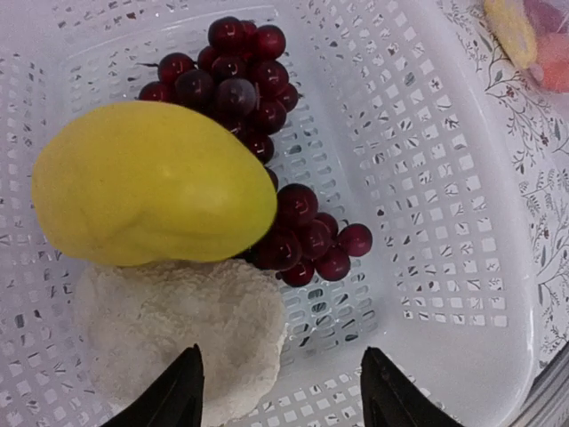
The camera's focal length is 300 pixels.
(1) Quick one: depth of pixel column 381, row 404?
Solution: about 7.2 cm
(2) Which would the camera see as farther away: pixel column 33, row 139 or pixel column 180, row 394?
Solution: pixel column 33, row 139
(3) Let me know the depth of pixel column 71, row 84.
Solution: about 18.0 cm
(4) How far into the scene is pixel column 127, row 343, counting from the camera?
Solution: about 10.8 cm
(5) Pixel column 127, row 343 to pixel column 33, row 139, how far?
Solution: about 15.0 cm
